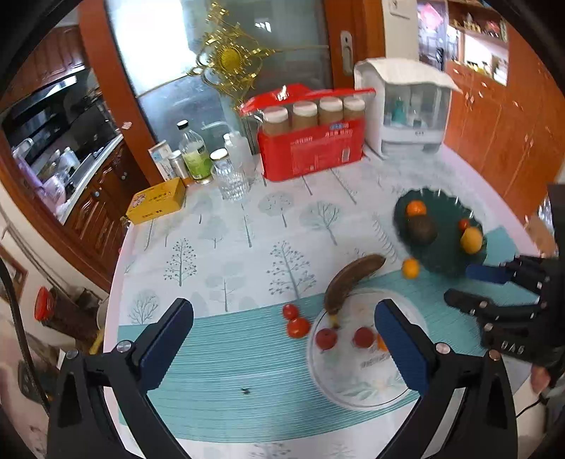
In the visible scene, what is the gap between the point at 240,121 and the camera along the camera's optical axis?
59.3 cm

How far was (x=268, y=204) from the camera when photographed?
50.6 cm

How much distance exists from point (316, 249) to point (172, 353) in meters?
0.351

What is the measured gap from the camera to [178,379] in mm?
285

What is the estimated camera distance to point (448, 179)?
0.478m

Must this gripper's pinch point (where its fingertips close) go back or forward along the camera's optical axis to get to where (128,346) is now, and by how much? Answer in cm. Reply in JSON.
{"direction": "back", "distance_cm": 6.7}

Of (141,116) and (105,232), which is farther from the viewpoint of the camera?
(105,232)

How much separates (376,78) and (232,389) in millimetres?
713

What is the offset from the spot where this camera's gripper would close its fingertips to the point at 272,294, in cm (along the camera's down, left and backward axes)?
(6.1, 1.5, -23.7)

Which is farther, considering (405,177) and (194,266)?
(405,177)

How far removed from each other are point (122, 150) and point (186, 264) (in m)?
1.819

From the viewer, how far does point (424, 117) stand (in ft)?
1.453

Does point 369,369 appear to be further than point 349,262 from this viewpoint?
No

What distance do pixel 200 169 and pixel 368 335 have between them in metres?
0.570

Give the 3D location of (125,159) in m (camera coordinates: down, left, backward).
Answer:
(-0.728, 1.418, -1.501)

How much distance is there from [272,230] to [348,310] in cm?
22.4

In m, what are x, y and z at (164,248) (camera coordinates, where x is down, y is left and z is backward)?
(0.022, 0.284, -0.473)

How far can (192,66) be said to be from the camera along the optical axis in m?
0.432

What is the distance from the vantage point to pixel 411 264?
0.326 meters

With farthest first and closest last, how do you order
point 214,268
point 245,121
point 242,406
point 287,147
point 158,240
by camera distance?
point 245,121
point 158,240
point 287,147
point 214,268
point 242,406

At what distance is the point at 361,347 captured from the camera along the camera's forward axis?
10.68 inches

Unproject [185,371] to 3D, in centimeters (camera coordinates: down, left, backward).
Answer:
(22.6, 16.3, -29.3)

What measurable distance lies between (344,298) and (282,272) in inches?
4.85

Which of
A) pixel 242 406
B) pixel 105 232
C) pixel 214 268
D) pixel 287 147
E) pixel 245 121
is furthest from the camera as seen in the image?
pixel 105 232

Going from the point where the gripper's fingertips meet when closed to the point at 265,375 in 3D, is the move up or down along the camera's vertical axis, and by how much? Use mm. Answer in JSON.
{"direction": "down", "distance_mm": 172}

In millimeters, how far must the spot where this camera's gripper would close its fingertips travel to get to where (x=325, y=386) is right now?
232

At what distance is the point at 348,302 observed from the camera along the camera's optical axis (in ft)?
1.105
